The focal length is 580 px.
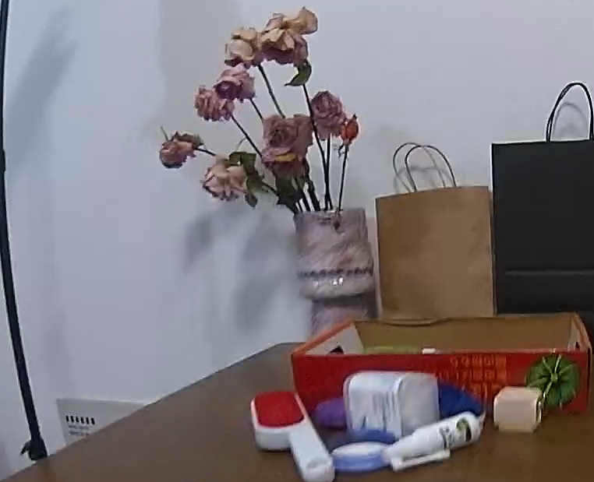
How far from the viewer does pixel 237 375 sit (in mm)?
886

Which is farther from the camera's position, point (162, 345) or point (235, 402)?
point (162, 345)

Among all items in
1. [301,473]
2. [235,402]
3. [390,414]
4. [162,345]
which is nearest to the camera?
[301,473]

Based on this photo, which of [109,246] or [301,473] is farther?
[109,246]

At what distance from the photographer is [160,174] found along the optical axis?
1.28 metres

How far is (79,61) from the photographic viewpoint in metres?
1.40

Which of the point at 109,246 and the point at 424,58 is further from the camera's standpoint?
the point at 109,246

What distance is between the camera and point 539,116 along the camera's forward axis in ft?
2.98

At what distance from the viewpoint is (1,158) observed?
3.405ft

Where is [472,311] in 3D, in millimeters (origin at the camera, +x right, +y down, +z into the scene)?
(277, 110, 887)

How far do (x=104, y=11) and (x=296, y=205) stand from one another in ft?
2.71

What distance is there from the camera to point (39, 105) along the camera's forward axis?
1481 millimetres

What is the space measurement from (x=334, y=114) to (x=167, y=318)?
25.68 inches

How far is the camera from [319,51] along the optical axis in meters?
1.09

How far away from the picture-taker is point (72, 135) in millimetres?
1418

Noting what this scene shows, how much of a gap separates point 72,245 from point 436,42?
39.36 inches

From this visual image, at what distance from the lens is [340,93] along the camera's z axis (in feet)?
3.53

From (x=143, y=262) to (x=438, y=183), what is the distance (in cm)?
69.5

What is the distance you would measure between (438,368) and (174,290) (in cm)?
81.5

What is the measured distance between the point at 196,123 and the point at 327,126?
17.42 inches

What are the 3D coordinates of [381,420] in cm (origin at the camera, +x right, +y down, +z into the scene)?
(7.7, 16.7, 51.6)

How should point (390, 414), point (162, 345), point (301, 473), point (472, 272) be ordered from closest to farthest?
point (301, 473) < point (390, 414) < point (472, 272) < point (162, 345)

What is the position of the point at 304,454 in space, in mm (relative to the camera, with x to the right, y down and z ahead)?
(3, 178, 466)
